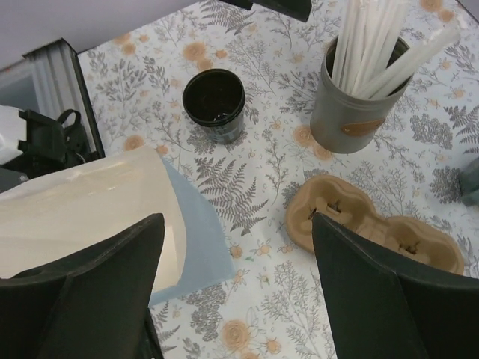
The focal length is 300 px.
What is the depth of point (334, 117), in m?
0.39
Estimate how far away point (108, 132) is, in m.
0.55
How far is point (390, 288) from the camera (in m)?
0.07
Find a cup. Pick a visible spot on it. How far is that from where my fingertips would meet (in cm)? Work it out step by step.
Where the fingertips would meet: at (237, 220), depth ≈ 14.9 cm
Cup: at (213, 95), depth ≈ 46.7 cm
Ahead = object depth − fingertip depth = 46.7 − 14.9 = 31.8 cm
Right of the fingertips ≈ -4.0 cm
Down from the fingertips ≈ -15.8 cm
Total distance = √(ahead² + right² + down²) = √(31.8² + (-4.0)² + (-15.8)²) = 35.7 cm
